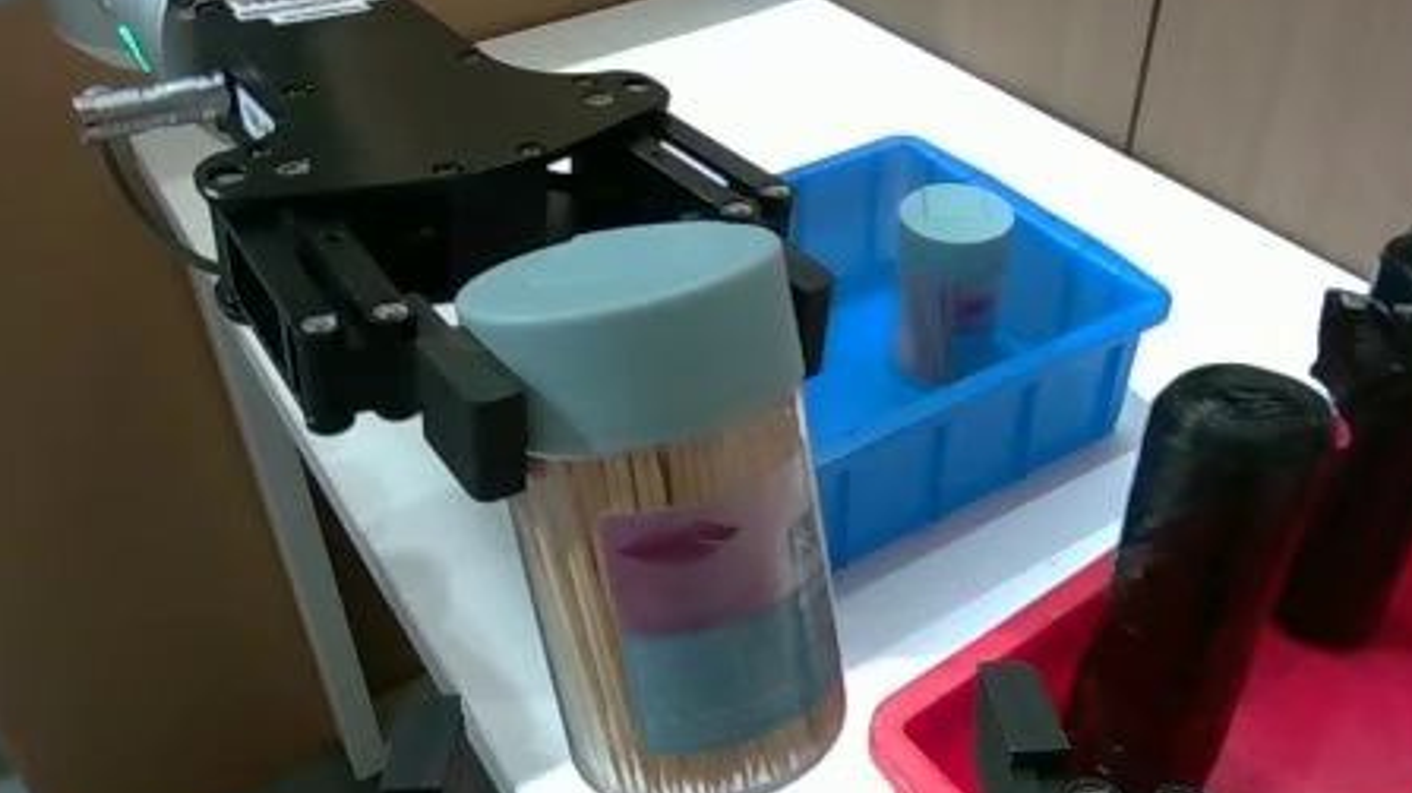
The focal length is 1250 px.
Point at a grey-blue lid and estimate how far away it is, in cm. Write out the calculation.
Location: (645, 333)
Edges: (506, 362), (791, 305)
Size in pixels = sqrt((791 - 506)**2 + (362 - 305)**2) = 291 px
Real size ~ 4.1 cm
Depth = focal length * real size / size in pixels = 1250 * 4.1 / 291 = 17.6 cm
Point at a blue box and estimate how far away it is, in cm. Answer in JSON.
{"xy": [905, 450], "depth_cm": 46.8}
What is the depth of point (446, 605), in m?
0.477
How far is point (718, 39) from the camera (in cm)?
88.3
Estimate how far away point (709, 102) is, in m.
0.809
